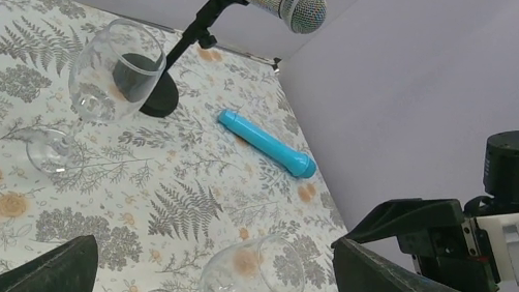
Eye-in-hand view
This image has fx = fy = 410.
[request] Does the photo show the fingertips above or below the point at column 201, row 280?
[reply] above
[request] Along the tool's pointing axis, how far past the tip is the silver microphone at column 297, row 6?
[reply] 37.6 centimeters
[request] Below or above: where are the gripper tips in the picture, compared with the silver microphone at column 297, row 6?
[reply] below
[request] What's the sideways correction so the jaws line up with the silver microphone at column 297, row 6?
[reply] 8.7 centimeters to the right
